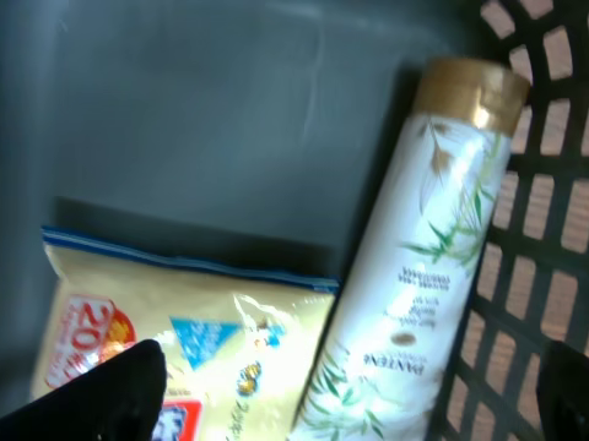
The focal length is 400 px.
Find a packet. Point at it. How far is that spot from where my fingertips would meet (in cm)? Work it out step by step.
Where the fingertips would meet: pixel (340, 362), depth: about 9.5 cm
Packet: pixel (233, 319), depth: about 19.6 cm
Ahead = object depth - fingertip depth = 19.6 - 9.5 = 10.1 cm
Right of the fingertips: about -5.4 cm
Down from the fingertips: about 1.4 cm
Straight-line distance = sqrt(ahead^2 + right^2 + down^2) = sqrt(10.1^2 + (-5.4)^2 + 1.4^2) = 11.5 cm
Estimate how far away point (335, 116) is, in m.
0.20
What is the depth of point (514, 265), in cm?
18.3
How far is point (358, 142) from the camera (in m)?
0.21
